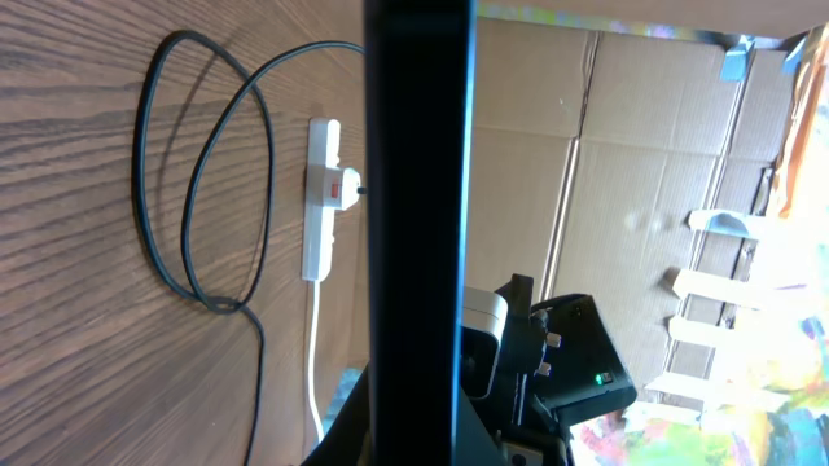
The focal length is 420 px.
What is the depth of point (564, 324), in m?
0.252
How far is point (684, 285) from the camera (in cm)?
92.9
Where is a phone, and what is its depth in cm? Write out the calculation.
Location: (415, 194)
Edge pixels: (368, 233), (464, 233)
Apparent size = 464 - 368 = 96 px
Physical size ≈ 1.2 cm
Depth = focal length * physical size / apparent size = 420 * 1.2 / 96 = 5.2 cm
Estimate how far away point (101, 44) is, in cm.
18.8
